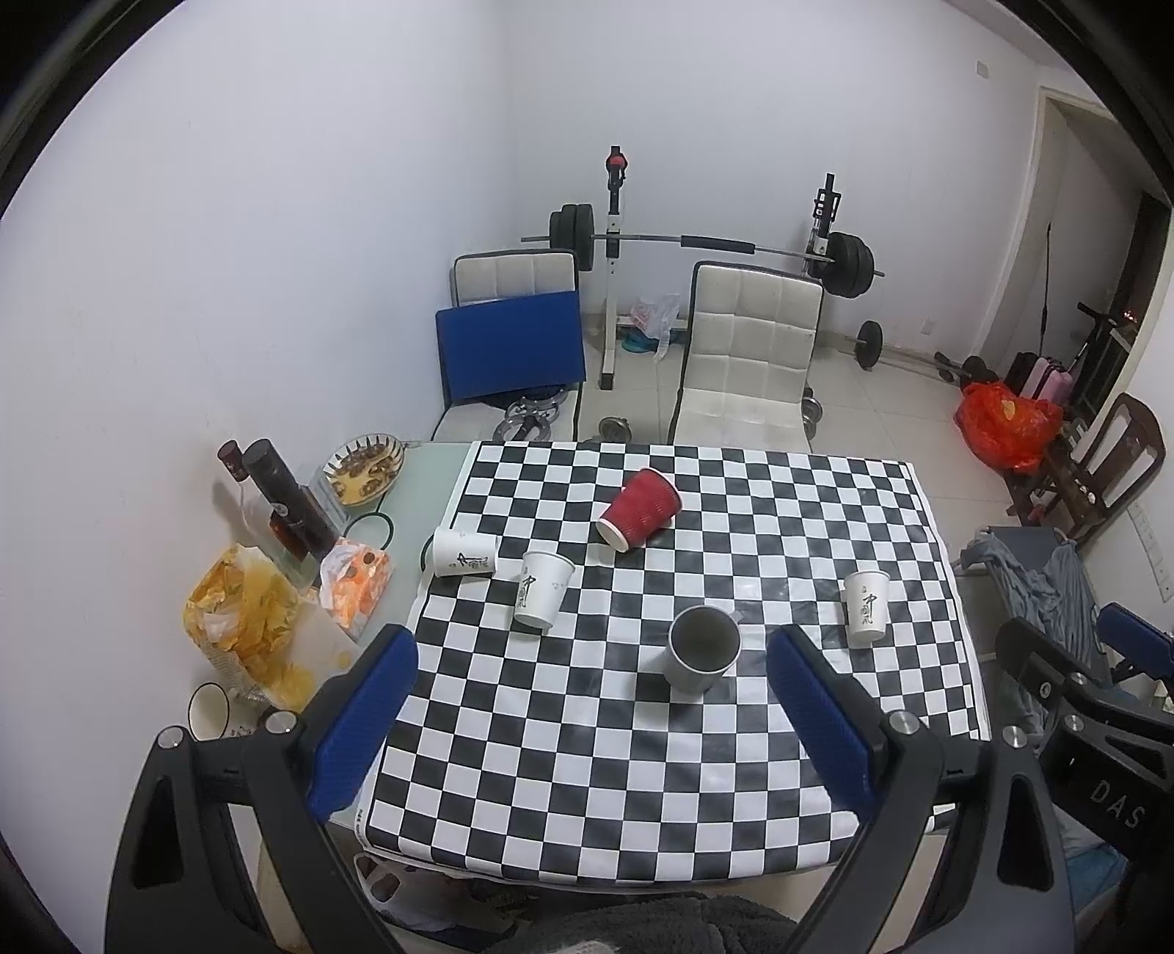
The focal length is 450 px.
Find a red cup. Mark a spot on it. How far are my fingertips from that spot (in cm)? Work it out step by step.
Where the fingertips would meet: at (587, 616), depth ≈ 13.1 cm
Red cup: at (637, 508), depth ≈ 64.3 cm
Ahead = object depth − fingertip depth = 64.3 − 13.1 = 51.2 cm
Right of the fingertips ≈ 7.0 cm
Down from the fingertips ≈ -2.0 cm
Straight-line distance = √(ahead² + right² + down²) = √(51.2² + 7.0² + (-2.0)²) = 51.7 cm
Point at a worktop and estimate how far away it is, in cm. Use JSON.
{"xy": [844, 828], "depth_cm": 38.6}
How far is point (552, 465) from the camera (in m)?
0.792
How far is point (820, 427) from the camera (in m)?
1.918
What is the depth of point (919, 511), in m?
0.697
